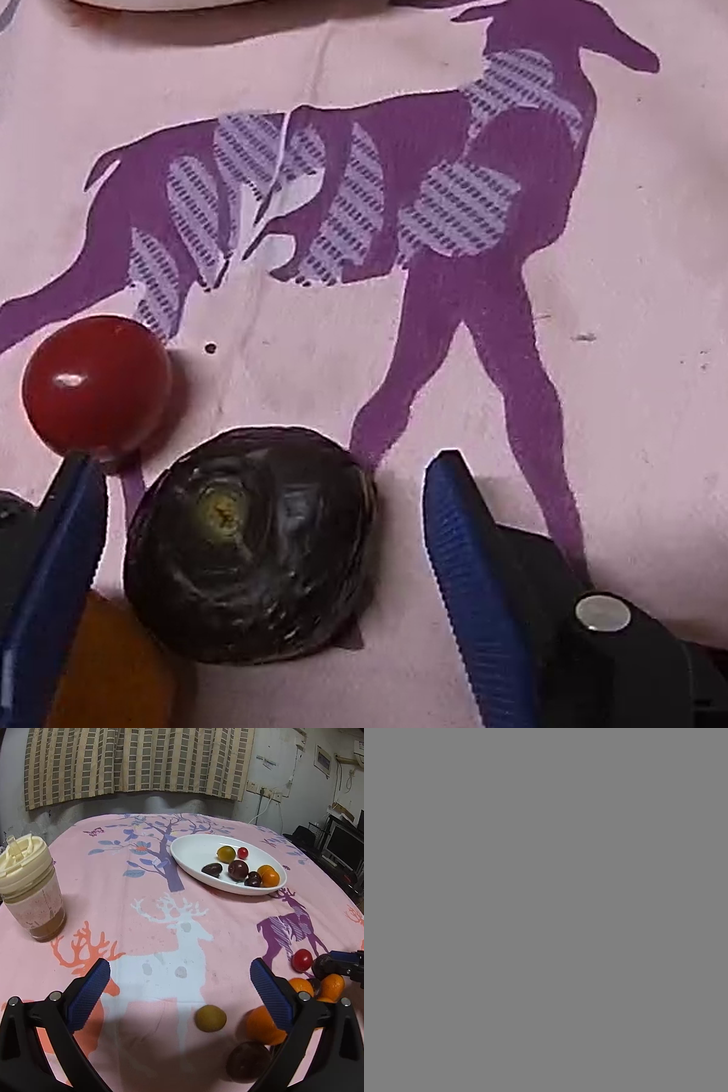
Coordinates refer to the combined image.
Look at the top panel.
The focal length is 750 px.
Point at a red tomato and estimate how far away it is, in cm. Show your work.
Location: (94, 384)
Endpoints: (31, 427), (169, 353)
Size in pixels = sqrt((169 - 31)^2 + (427 - 353)^2) = 157 px
True size ≈ 3.3 cm
Depth = focal length * true size / size in pixels = 750 * 3.3 / 157 = 15.8 cm
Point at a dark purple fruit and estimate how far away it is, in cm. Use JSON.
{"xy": [250, 559], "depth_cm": 11.4}
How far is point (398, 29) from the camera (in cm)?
21.0
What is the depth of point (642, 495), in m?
0.116
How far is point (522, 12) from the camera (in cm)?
19.7
